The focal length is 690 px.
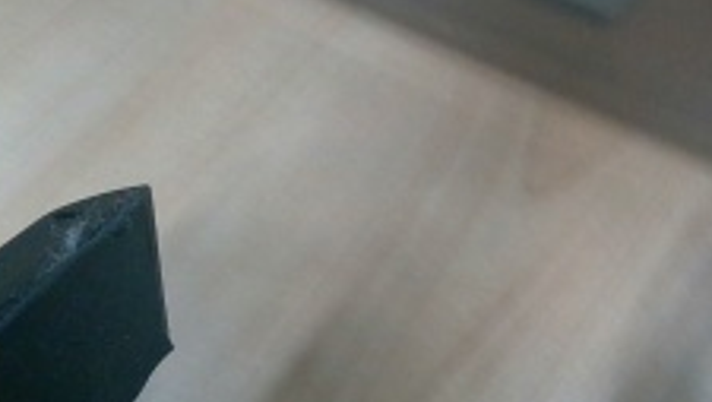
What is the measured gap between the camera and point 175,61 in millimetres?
155

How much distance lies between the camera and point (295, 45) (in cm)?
15.4

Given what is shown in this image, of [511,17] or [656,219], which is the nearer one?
[656,219]

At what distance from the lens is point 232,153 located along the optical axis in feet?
0.468

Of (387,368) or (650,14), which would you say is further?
(650,14)

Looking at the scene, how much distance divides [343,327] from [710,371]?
6.5 centimetres

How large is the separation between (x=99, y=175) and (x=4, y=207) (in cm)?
1.9

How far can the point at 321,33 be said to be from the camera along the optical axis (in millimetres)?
156

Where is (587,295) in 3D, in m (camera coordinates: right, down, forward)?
(0.042, 0.017, 0.122)

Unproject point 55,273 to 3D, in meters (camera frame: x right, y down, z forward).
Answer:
(-0.030, 0.007, 0.071)

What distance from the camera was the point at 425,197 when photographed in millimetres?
134

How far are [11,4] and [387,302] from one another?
0.115 meters

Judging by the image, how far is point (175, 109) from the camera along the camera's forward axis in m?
0.149

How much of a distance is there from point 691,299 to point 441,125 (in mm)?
59

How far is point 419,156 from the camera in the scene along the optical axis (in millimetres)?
139

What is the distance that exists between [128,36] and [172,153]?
34mm

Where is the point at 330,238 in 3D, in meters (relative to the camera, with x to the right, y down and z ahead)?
(-0.004, 0.007, 0.132)

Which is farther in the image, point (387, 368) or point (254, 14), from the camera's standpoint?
point (254, 14)

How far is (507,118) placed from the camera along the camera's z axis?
0.463ft

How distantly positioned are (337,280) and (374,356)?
0.052 ft

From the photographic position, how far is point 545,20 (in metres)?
0.153
